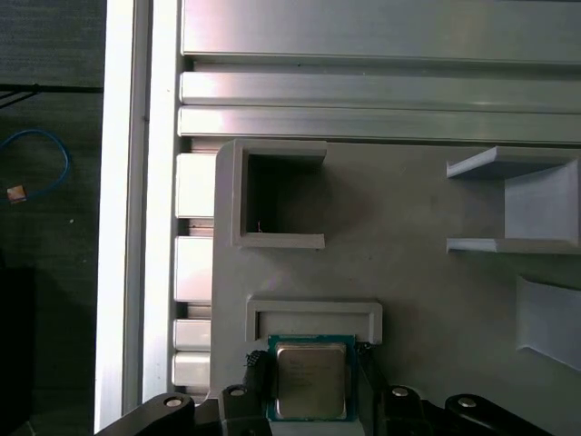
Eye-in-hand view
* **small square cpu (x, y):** x=310, y=382
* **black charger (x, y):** Not in frame
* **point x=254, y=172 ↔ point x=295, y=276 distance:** 5 centimetres
